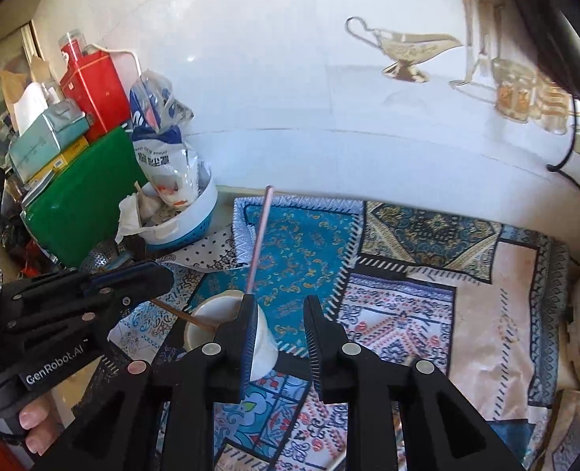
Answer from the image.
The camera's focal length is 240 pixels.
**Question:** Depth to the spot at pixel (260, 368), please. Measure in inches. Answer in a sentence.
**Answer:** The spot at pixel (260, 368) has a depth from the camera of 10.0in.

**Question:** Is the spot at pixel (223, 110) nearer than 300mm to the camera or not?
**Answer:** no

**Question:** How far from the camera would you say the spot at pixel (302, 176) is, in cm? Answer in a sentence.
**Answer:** The distance from the camera to the spot at pixel (302, 176) is 40.5cm.

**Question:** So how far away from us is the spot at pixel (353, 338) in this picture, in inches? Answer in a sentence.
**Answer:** In camera coordinates, the spot at pixel (353, 338) has a depth of 11.4in.

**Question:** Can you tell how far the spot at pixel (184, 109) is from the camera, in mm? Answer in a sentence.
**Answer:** Along the camera's viewing axis, the spot at pixel (184, 109) is 321mm out.

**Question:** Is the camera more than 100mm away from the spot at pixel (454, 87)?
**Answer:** yes

